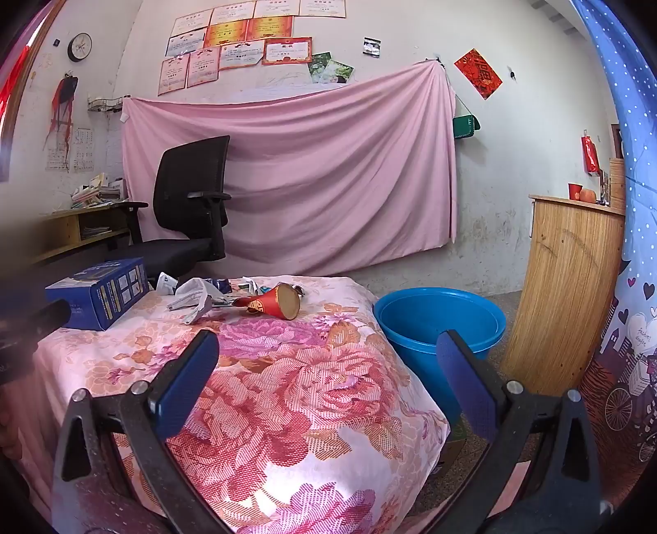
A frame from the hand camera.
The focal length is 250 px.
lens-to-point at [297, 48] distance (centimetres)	105
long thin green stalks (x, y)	Not in the image.
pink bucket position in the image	Not in this picture.
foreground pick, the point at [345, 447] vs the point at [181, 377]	point at [181, 377]
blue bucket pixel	[439, 324]
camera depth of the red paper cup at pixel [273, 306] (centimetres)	33
